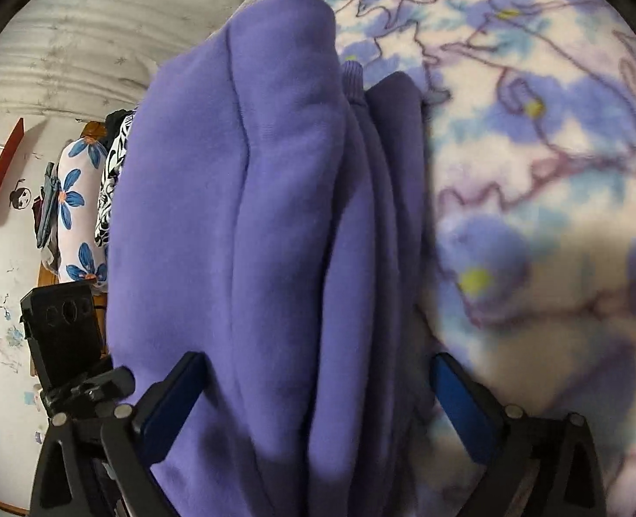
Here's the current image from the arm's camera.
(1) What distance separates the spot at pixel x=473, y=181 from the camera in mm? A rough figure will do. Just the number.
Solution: 89
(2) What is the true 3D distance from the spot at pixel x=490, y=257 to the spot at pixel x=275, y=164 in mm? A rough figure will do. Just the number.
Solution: 78
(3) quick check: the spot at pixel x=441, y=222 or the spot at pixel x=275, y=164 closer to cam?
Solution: spot at pixel x=275, y=164
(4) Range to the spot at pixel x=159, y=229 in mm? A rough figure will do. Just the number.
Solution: 104
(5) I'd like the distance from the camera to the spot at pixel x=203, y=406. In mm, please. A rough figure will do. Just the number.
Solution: 91
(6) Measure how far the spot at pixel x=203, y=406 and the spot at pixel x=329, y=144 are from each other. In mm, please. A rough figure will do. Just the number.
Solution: 108
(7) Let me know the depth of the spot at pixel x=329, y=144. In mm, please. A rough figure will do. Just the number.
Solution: 71
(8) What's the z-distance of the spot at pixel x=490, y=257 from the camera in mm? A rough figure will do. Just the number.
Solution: 80
